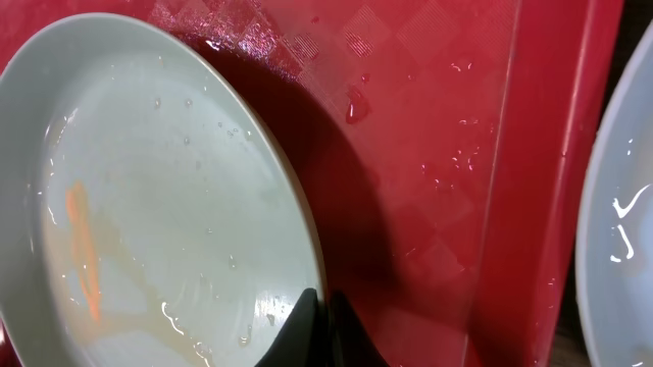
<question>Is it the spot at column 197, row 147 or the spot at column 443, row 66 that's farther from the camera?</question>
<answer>the spot at column 197, row 147</answer>
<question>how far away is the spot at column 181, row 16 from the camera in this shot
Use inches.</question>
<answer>4.7 inches</answer>
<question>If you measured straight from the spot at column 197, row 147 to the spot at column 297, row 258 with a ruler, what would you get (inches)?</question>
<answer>2.0 inches</answer>
